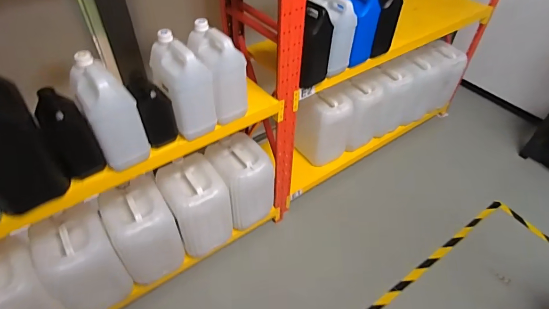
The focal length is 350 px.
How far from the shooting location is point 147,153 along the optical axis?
3.336 feet

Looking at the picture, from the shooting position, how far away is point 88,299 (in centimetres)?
133.4

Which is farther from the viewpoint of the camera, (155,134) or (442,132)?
(442,132)

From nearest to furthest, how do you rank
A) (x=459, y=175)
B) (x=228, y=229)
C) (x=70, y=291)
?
(x=70, y=291) → (x=228, y=229) → (x=459, y=175)

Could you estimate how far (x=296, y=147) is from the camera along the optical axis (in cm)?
194.0

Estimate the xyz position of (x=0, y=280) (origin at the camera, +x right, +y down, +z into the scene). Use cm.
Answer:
(-85.6, 39.2, 108.1)

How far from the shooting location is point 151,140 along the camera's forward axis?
105.6 cm

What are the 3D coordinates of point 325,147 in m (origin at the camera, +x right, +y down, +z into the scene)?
(0.278, -0.040, 1.882)

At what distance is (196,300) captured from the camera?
1515 mm

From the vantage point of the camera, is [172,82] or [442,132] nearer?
[172,82]

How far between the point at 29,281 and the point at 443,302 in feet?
5.416

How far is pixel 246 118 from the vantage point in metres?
1.232

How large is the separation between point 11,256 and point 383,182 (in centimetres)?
187.5

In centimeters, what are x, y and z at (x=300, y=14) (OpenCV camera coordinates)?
(8.4, -45.1, 111.2)

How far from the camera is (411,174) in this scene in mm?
2208

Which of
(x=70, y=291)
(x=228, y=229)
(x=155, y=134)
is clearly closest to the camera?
(x=155, y=134)

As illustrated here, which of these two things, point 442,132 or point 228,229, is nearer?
point 228,229

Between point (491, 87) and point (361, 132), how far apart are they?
1.169 m

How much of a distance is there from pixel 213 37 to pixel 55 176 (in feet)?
1.924

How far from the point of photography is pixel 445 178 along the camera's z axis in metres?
2.203

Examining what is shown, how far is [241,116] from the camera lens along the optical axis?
120.7 cm

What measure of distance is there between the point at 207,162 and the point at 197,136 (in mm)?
296

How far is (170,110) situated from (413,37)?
1513 mm
